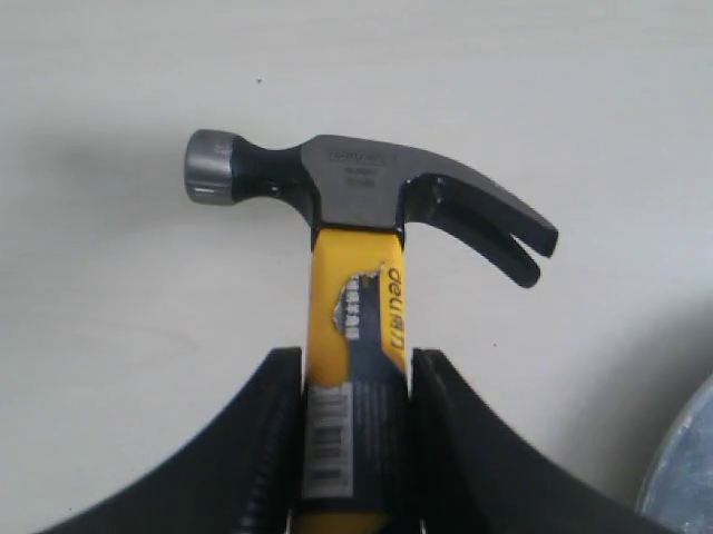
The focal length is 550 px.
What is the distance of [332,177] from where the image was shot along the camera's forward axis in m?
0.125

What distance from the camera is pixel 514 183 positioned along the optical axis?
21.6 cm

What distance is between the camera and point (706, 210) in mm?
219

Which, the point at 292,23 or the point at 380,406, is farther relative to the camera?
the point at 292,23

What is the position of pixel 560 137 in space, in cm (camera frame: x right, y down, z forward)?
(8.1, -4.1, 21.8)

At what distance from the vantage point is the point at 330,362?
9.8 cm

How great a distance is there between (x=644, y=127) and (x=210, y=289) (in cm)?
18.1

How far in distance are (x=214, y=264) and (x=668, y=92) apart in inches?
7.53

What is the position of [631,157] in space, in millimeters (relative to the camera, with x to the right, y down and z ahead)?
(109, -34, 219)

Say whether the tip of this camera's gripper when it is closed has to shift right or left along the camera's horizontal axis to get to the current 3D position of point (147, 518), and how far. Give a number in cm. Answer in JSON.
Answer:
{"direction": "left", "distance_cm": 2.4}

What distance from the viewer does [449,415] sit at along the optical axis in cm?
8.6

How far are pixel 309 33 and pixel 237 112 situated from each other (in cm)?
4.2

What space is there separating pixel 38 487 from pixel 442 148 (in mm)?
196

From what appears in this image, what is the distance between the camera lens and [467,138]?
21.6 cm

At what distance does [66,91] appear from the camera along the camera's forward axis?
21.0cm

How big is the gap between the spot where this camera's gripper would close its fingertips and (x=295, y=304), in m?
0.093

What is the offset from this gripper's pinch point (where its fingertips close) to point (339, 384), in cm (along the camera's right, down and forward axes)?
(-0.4, -0.7, -2.4)

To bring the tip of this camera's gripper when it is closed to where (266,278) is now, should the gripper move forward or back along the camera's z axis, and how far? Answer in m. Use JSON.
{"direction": "forward", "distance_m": 0.090}

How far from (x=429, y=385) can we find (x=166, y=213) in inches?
5.70

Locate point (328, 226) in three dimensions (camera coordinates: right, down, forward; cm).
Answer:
(-0.6, -0.3, 11.5)

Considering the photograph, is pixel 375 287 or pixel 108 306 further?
pixel 108 306

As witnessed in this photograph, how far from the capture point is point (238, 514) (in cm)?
6.1

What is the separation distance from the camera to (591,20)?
22.1 centimetres
